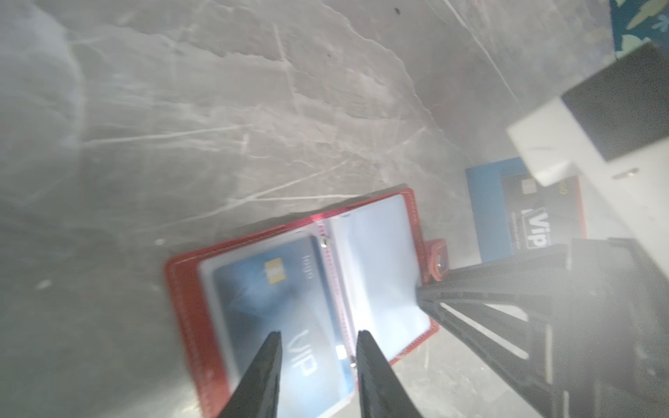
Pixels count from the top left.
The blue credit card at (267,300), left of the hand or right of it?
left

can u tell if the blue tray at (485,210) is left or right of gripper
right

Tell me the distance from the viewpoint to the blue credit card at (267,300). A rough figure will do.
12cm

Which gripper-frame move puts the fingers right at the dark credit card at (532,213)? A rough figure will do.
right: 17cm / up: 0cm / forward: 11cm

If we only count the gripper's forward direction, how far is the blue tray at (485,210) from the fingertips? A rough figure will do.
12cm

